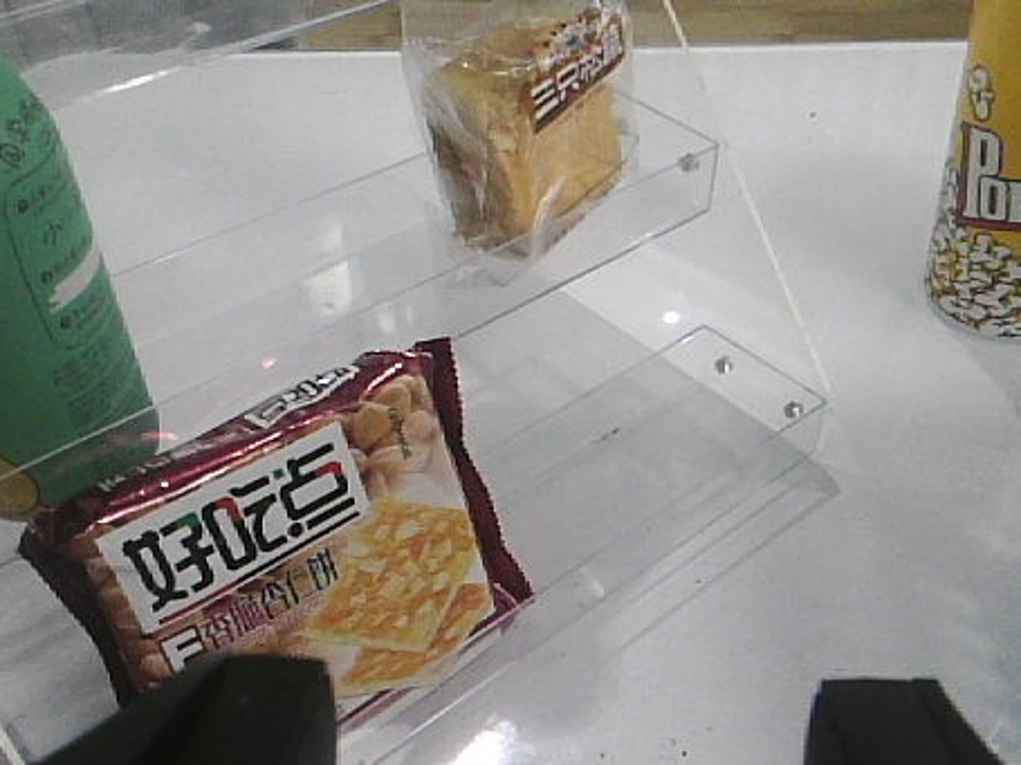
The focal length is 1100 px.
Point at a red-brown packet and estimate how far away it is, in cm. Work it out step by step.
Location: (324, 528)
Endpoints: (106, 662), (479, 475)
Size in pixels = √((479 − 106)² + (662 − 475)²) = 417 px
Actual size ≈ 13.7 cm
Distance from the camera = focal length × actual size ÷ size in pixels = 1100 × 13.7 ÷ 417 = 36.1 cm
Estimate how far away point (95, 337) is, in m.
0.324
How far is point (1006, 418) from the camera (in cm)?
53.7
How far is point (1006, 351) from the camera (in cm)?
57.3
